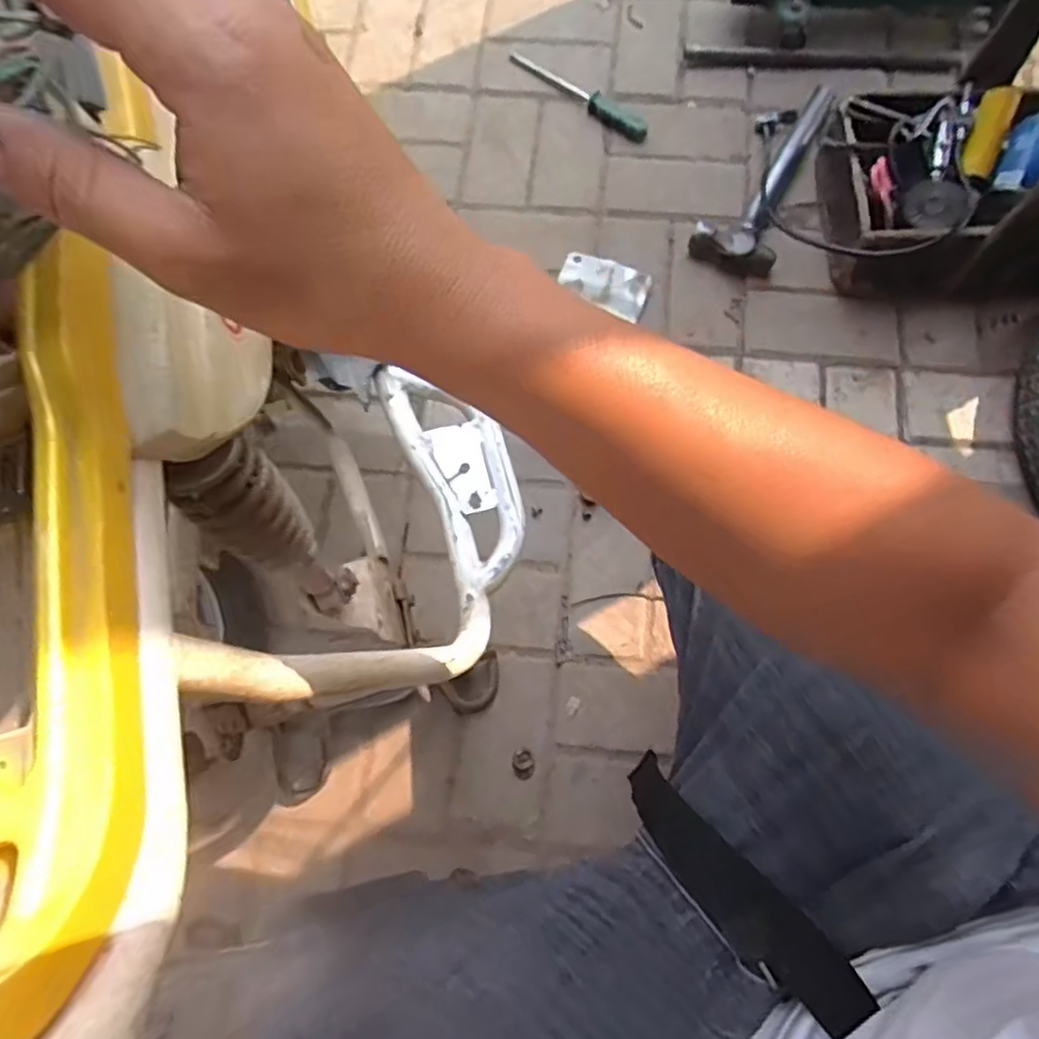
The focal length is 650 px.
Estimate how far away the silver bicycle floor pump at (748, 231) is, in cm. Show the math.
Edges: (817, 87), (742, 276)
True size across the line of sight ≈ 27.4 cm
Apparent size = sqrt((817 - 742)^2 + (276 - 87)^2) = 203 px
Distance from the camera = focal length * true size / apparent size = 650 * 27.4 / 203 = 87.7 cm
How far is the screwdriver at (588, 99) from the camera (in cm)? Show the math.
Edges: (512, 51), (646, 137)
True size across the line of sight ≈ 22.7 cm
Apparent size = sqrt((646 - 512)^2 + (137 - 51)^2) = 159 px
Distance from the camera = focal length * true size / apparent size = 650 * 22.7 / 159 = 92.8 cm
